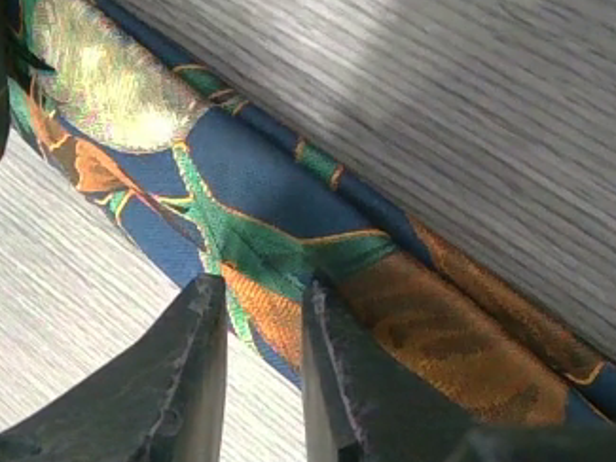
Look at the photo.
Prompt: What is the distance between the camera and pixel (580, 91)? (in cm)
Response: approx. 10.4 cm

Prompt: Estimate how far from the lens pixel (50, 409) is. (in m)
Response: approx. 0.089 m

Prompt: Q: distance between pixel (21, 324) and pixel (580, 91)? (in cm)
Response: approx. 19.1 cm

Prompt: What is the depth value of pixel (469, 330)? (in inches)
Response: approx. 4.9 in

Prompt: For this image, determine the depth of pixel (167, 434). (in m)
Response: approx. 0.081 m

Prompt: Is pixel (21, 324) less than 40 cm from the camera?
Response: yes

